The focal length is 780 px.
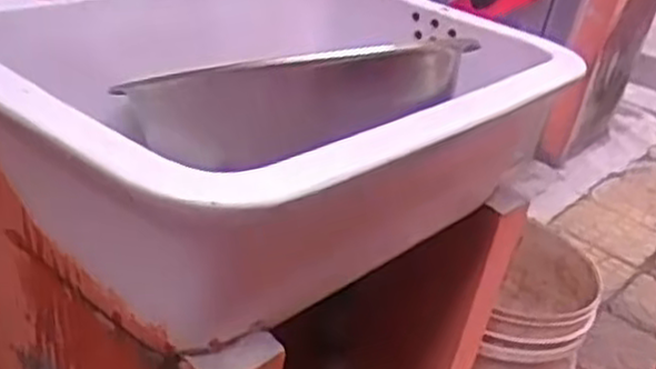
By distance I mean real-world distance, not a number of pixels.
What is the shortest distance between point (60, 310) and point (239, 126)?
0.719 ft

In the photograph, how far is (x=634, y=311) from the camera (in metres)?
1.794

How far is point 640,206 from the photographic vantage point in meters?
2.235

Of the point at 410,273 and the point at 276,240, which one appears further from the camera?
the point at 410,273

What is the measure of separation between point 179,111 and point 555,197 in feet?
5.542

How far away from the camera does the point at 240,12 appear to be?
34.38 inches

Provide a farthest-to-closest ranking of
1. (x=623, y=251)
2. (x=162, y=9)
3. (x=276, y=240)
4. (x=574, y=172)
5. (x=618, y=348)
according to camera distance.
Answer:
(x=574, y=172) > (x=623, y=251) > (x=618, y=348) > (x=162, y=9) > (x=276, y=240)

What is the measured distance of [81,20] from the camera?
736 mm

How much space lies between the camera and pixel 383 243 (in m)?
0.699

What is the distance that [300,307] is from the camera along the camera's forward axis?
63.9 centimetres

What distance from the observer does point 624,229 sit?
2077 mm

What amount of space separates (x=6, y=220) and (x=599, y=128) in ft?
6.708

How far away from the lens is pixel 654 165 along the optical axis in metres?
2.444

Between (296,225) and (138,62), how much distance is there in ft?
1.237

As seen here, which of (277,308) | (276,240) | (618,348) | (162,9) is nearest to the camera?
(276,240)

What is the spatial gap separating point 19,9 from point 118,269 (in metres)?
0.270

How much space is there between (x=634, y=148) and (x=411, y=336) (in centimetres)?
173.5

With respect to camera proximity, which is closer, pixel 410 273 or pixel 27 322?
pixel 27 322

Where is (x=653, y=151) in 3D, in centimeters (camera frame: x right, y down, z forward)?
(100.0, -9.8, 252.0)

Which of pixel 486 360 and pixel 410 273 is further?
pixel 486 360

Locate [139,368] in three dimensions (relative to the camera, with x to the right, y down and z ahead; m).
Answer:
(-0.156, 0.152, 0.628)

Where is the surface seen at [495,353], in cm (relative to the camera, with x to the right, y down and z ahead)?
(22.9, 23.4, 108.5)

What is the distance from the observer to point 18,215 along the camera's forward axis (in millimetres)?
630
